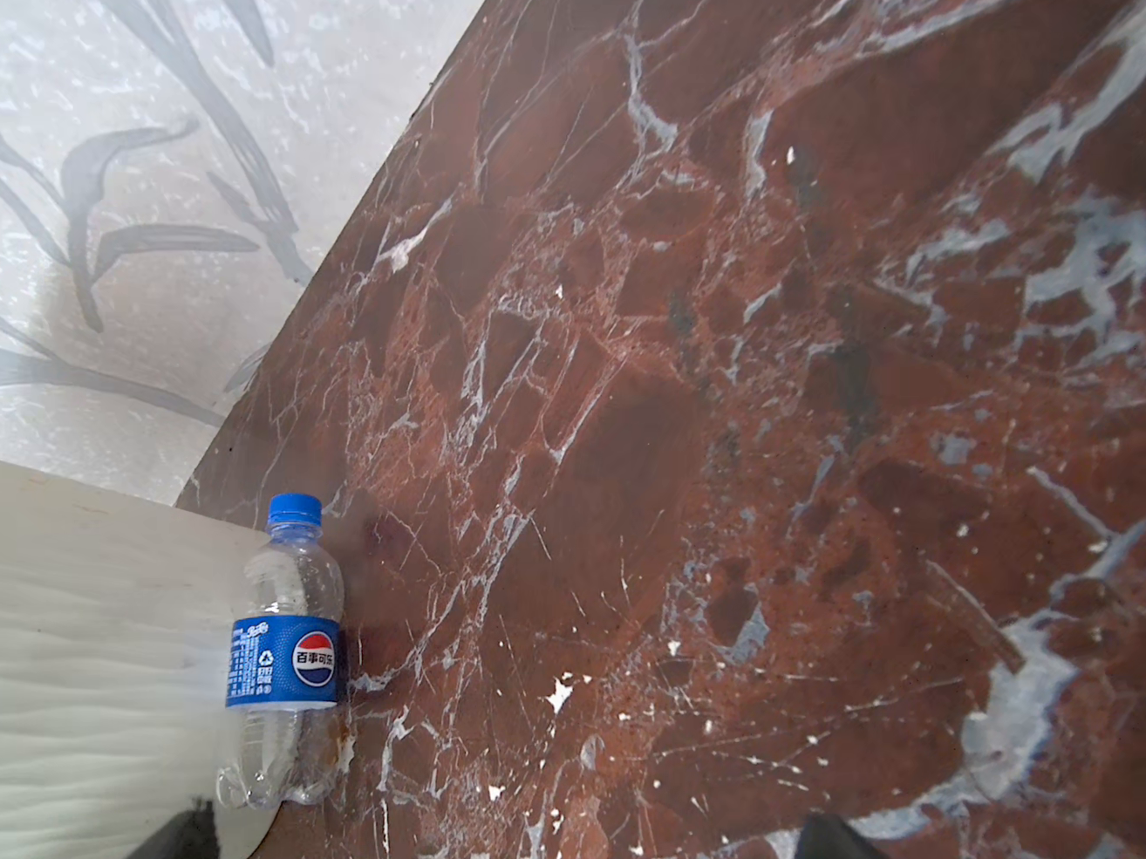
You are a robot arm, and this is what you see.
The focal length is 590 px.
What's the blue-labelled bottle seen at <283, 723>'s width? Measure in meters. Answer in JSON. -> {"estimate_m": 0.055}
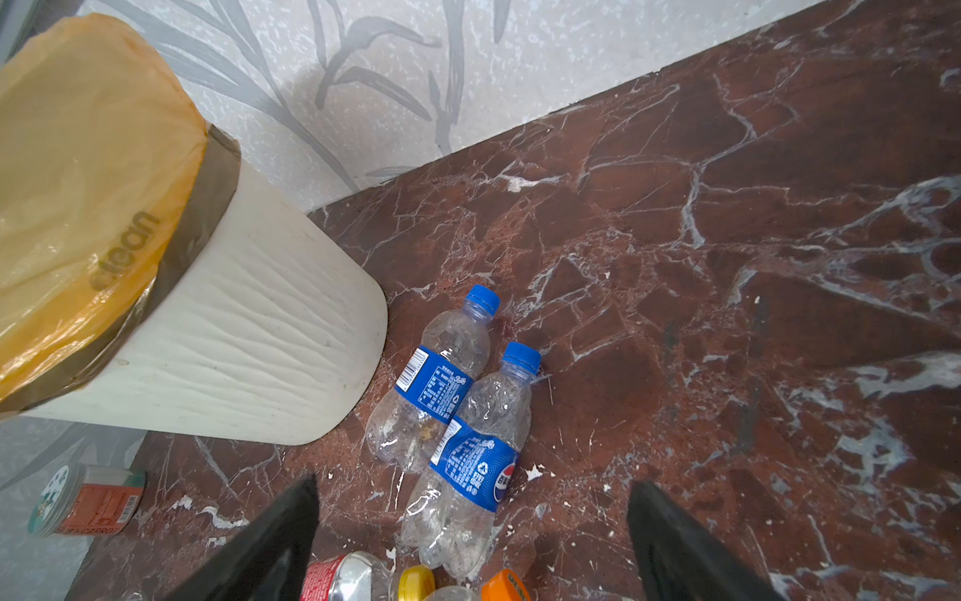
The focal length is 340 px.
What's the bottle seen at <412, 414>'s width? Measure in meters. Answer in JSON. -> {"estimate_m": 0.054}
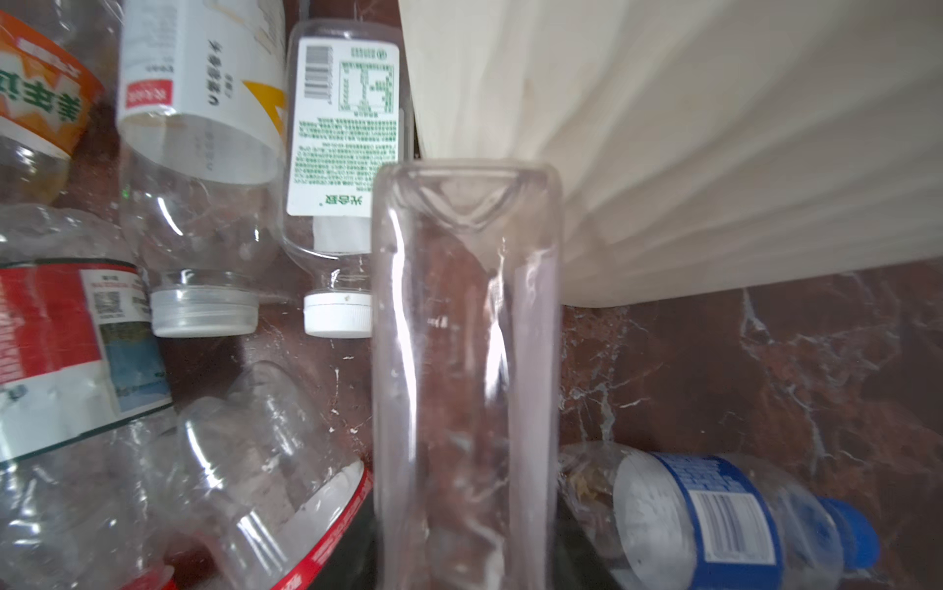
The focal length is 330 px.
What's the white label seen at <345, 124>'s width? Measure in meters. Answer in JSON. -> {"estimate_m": 0.054}
